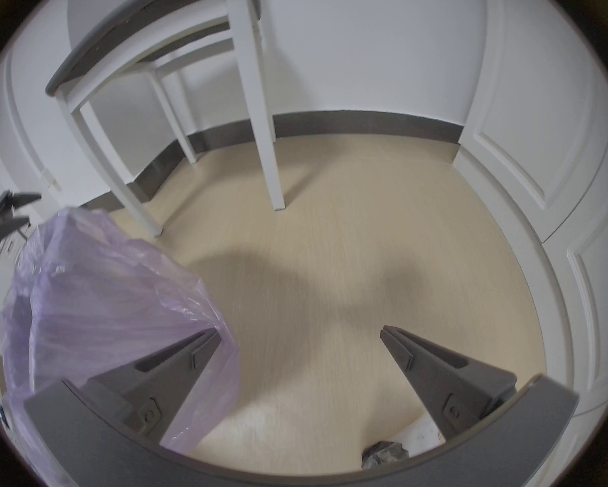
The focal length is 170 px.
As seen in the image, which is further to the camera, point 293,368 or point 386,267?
point 386,267

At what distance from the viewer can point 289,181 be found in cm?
43.8

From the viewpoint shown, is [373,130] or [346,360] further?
[373,130]

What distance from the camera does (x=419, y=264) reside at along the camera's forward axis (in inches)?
11.04

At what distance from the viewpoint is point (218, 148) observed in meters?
0.615

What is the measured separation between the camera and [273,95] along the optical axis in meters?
0.475

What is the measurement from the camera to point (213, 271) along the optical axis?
0.987ft

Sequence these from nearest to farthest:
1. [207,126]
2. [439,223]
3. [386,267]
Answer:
[386,267] → [439,223] → [207,126]

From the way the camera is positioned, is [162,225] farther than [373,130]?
No

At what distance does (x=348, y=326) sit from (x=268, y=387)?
0.143 metres

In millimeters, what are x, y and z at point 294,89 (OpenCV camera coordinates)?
(-27, -520, 465)

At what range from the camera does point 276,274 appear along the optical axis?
29.1 cm

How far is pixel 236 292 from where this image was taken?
276 mm

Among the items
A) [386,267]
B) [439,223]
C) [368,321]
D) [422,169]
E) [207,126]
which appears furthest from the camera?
[207,126]

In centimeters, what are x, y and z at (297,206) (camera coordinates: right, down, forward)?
(-1.3, -8.1, 38.0)

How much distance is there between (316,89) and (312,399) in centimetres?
78.3

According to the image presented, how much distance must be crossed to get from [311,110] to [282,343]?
691mm

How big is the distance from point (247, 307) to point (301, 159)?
17.45 inches

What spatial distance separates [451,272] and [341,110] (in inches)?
24.04

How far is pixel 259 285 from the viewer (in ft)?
0.925

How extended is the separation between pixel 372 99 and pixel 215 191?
62.0cm

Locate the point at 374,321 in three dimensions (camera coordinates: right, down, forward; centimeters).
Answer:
(10.5, 11.6, 23.6)

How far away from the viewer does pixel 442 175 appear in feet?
1.422
